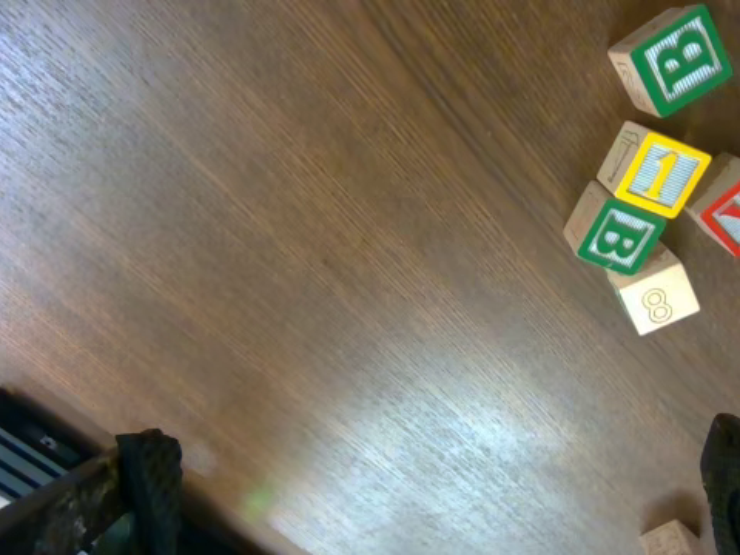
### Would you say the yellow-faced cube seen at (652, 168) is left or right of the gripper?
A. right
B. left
A

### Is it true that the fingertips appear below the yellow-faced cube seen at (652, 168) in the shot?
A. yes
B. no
A

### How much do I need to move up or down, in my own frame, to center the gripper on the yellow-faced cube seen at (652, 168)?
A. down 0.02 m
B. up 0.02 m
B

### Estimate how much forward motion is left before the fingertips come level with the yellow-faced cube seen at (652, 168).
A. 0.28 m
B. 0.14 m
B

